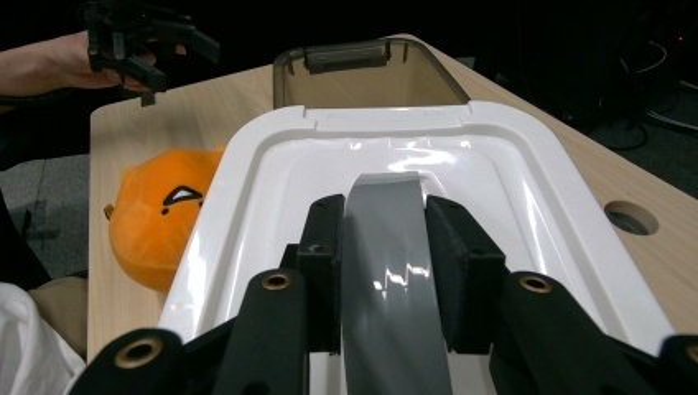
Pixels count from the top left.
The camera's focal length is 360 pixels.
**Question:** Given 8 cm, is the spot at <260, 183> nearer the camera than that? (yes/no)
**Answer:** no

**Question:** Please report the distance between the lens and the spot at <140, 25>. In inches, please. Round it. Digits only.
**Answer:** 16

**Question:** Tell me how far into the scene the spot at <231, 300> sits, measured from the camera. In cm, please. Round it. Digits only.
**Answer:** 12

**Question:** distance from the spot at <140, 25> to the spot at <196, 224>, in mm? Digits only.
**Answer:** 385

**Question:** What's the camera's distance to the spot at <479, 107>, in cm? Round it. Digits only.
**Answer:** 19

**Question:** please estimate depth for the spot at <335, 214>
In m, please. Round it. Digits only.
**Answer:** 0.09

